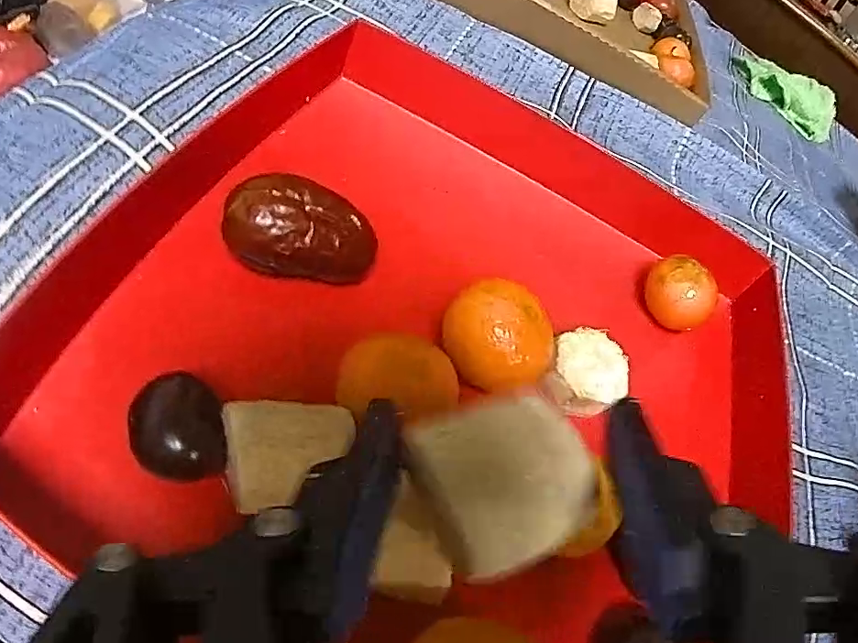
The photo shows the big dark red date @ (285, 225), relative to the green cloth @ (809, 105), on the left.
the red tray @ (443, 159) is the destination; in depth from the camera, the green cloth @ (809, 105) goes closer
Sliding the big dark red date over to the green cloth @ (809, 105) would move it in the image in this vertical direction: up.
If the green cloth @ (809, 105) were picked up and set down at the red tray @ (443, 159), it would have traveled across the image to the left.
